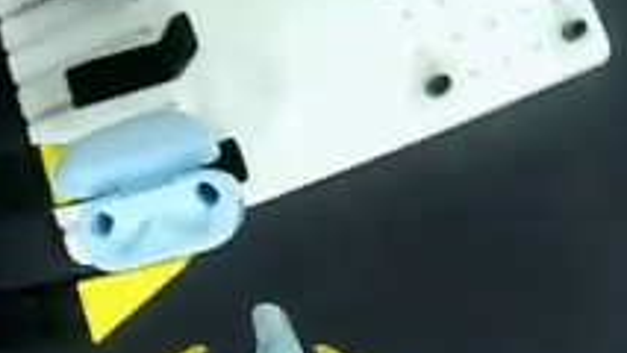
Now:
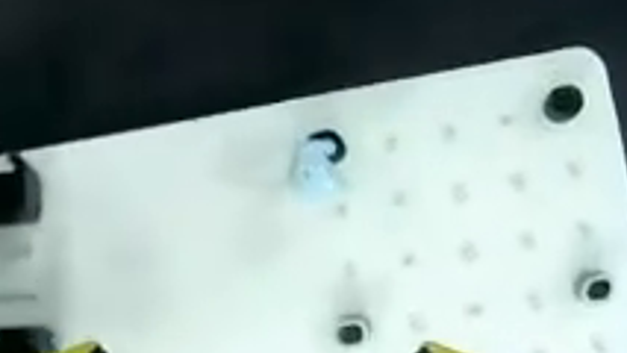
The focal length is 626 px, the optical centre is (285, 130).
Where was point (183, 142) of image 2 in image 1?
out of view
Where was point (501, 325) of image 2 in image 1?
out of view
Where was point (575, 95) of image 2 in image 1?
out of view
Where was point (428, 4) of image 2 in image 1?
out of view
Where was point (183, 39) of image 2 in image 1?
out of view
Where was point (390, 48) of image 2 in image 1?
out of view
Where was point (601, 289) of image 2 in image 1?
out of view
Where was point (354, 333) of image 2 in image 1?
out of view
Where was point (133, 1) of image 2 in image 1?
out of view
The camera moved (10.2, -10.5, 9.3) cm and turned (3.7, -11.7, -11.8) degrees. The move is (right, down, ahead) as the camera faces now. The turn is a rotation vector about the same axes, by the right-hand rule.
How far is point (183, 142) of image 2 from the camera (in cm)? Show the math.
Same point in image 1: out of view, so can't triangulate
Depth ~ 22.3 cm
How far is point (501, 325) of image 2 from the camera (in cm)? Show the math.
Same point in image 1: out of view, so can't triangulate
Depth ~ 18.7 cm
